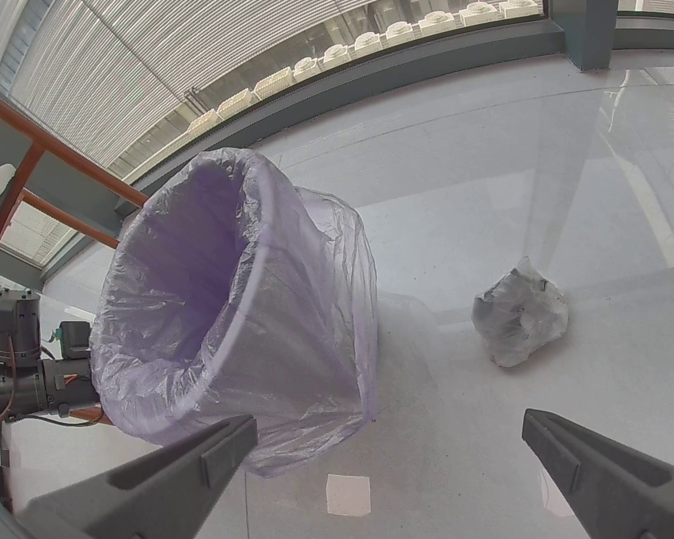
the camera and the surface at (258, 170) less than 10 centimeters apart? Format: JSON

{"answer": false}

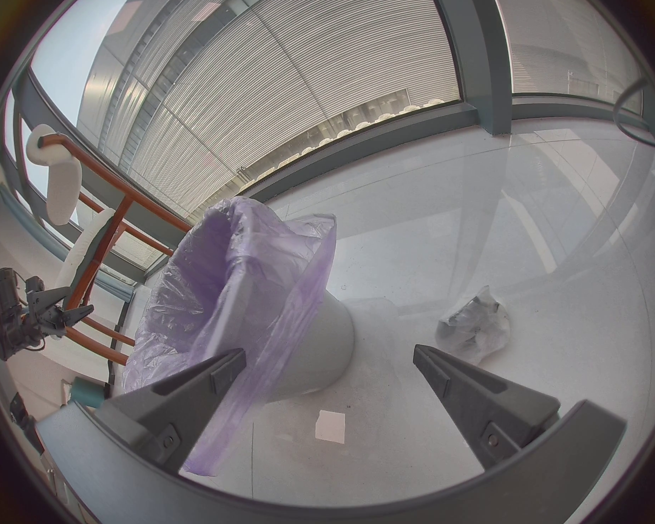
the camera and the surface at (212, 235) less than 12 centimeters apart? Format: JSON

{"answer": false}

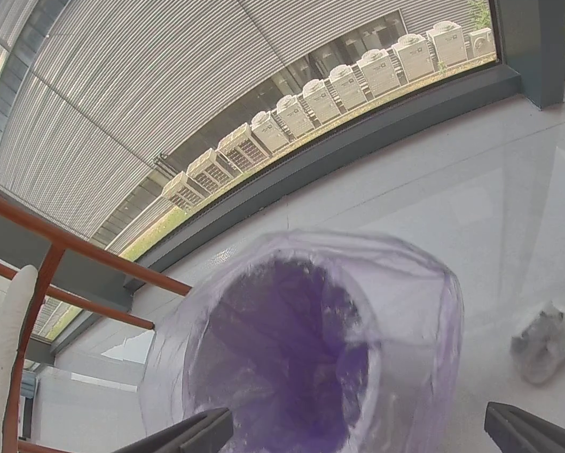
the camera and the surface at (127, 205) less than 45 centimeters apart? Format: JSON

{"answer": false}

